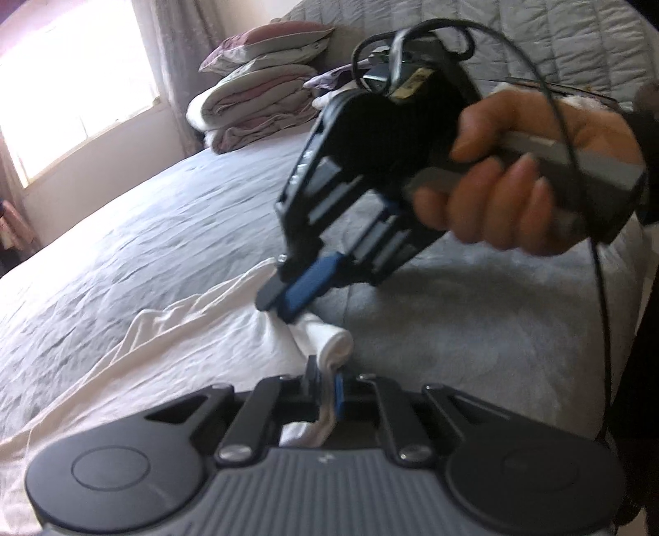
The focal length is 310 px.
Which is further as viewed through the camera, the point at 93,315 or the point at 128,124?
the point at 128,124

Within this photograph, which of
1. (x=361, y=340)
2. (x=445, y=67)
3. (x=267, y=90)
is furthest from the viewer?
(x=267, y=90)

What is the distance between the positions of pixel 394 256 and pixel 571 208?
0.409ft

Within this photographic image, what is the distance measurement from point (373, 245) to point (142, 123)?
264.5 centimetres

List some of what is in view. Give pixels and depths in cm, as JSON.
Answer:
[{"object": "grey bed", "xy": [164, 230], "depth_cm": 48.0}, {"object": "white garment", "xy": [185, 363], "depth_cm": 19.9}]

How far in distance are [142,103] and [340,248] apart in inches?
109.54

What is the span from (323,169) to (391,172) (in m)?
0.040

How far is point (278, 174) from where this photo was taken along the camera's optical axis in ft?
1.766

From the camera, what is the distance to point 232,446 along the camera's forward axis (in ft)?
0.198

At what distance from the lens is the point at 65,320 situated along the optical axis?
0.329m

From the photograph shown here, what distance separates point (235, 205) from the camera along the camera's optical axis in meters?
0.462

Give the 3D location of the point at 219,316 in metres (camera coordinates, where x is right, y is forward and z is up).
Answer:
(-0.084, 0.234, -0.022)

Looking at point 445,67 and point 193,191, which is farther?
point 193,191

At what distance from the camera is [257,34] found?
85.1 cm

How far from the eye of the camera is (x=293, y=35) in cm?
90.8

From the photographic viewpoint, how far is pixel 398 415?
7.5cm

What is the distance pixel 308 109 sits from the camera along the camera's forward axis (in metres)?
1.074

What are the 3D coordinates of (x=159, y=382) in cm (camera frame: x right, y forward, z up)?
(-11.7, 18.7, -6.6)
